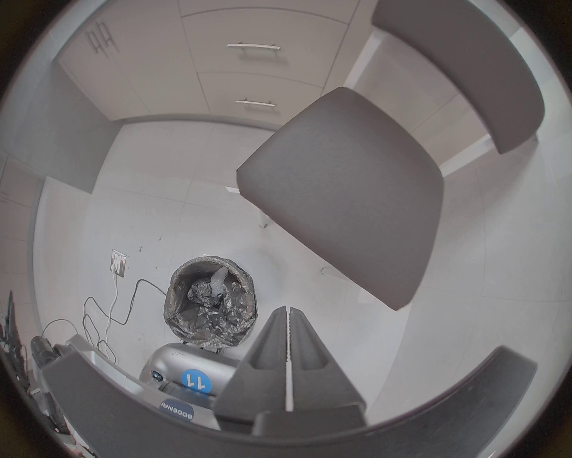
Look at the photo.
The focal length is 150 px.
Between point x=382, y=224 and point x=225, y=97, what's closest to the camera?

point x=382, y=224

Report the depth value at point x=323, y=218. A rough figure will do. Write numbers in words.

two hundred four millimetres

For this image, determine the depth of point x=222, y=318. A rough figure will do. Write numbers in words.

three hundred forty-two millimetres

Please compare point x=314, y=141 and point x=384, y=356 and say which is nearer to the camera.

point x=314, y=141

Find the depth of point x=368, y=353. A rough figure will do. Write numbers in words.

six hundred thirty millimetres

